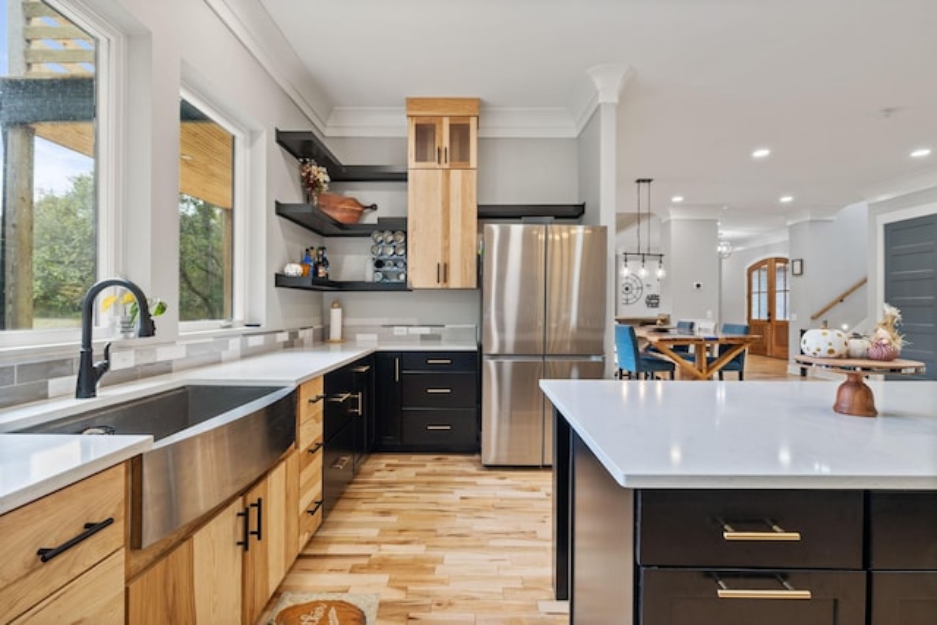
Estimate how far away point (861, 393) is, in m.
1.252
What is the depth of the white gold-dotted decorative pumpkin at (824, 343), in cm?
129.3
